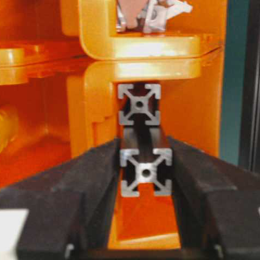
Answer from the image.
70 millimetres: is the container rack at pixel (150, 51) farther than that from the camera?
yes

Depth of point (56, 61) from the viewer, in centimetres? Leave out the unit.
23.6

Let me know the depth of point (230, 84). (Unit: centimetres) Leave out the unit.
29.9

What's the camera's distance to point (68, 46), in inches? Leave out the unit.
9.9

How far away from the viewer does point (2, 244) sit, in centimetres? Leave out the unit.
6.5

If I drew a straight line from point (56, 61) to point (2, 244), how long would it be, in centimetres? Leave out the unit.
18.5

